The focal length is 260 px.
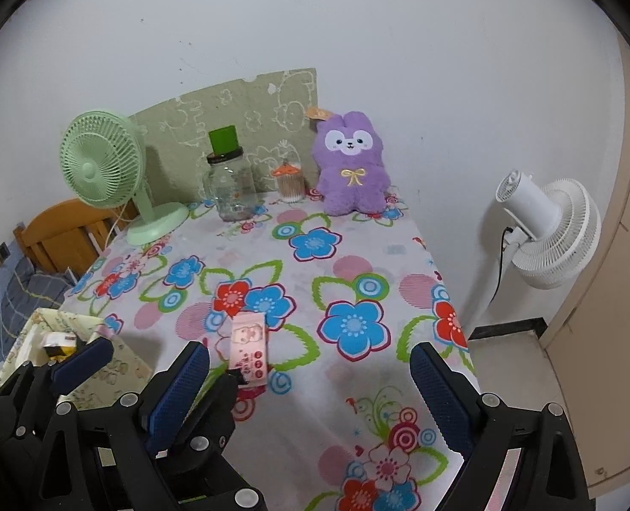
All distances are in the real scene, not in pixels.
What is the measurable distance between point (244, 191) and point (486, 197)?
0.604 meters

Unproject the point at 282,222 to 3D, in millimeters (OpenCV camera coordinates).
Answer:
(-60, -61, 479)

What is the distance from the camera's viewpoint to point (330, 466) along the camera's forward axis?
0.162 meters

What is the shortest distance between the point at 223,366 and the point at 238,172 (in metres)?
0.346

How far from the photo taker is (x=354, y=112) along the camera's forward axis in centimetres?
48.3

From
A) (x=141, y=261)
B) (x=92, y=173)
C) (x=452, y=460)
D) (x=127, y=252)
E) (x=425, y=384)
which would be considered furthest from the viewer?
(x=127, y=252)

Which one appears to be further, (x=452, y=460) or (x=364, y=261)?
(x=364, y=261)

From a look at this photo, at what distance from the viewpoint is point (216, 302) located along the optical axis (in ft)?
1.074

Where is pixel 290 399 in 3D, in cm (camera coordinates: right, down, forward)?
(-2.2, 13.3, 21.7)

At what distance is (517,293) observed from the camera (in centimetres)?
80.7

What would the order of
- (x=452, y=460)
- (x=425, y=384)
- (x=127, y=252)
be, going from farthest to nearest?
(x=127, y=252) → (x=452, y=460) → (x=425, y=384)

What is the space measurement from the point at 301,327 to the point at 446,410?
0.225 meters

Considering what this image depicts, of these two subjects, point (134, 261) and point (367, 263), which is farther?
point (134, 261)

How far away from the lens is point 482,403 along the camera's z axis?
0.201 feet

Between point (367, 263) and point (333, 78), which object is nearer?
point (367, 263)

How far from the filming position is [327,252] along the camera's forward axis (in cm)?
39.1

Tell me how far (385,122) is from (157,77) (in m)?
0.540

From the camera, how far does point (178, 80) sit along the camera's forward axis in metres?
0.441

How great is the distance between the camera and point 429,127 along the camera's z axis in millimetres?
501

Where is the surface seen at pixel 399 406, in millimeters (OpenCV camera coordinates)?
(78, 135, 199)

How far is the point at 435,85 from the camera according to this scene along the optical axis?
439mm

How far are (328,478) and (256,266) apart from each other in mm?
297

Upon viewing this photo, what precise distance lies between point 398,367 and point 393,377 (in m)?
0.012
